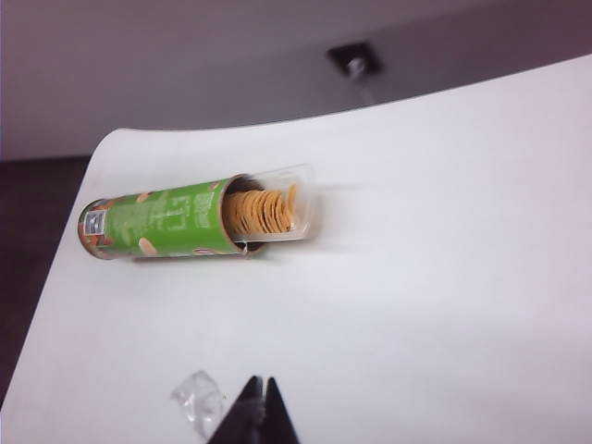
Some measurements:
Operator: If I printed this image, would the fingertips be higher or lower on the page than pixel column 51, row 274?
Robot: Lower
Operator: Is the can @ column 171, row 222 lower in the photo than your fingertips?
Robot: No
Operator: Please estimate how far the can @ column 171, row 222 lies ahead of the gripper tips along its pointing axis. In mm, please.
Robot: About 249 mm
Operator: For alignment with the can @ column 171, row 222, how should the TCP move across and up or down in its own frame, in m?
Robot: Left 0.110 m and down 0.112 m
